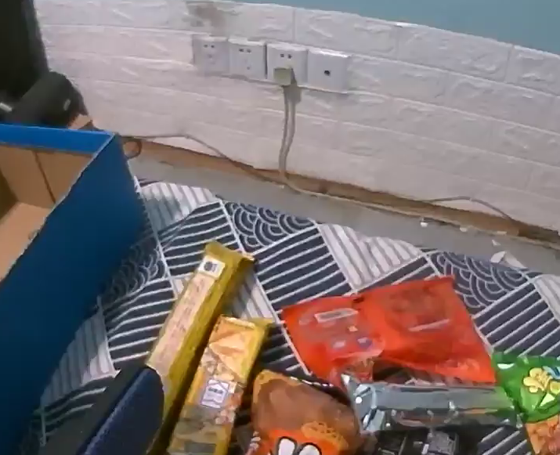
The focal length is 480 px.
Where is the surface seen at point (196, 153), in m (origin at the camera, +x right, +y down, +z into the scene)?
(-0.207, -0.180, 1.176)

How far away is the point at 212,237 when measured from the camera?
1.528 ft

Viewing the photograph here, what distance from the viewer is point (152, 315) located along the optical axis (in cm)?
40.1

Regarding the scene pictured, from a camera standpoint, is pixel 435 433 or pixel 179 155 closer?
pixel 435 433

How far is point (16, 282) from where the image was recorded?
31.6cm

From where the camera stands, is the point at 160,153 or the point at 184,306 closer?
the point at 184,306

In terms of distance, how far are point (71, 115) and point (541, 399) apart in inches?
48.63

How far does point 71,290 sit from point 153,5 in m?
0.762

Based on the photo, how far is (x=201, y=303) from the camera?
38.0cm

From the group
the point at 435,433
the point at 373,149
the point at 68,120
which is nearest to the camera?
the point at 435,433

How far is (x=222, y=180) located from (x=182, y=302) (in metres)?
0.780

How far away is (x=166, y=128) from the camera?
45.80 inches

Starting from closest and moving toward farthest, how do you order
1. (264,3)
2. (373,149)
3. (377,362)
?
(377,362), (264,3), (373,149)

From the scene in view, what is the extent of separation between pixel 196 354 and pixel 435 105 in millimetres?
683

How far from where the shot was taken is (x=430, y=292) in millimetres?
399

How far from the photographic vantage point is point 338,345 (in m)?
0.354

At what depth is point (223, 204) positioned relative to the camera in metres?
0.487

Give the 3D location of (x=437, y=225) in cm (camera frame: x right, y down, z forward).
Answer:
(33.3, -0.4, 99.3)

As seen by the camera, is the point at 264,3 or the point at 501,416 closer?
the point at 501,416

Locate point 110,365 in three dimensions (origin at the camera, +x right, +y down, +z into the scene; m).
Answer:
(-0.141, 0.109, 0.365)

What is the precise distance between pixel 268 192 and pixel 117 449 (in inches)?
40.20

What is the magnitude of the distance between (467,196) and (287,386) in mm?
760

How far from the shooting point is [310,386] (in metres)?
0.329
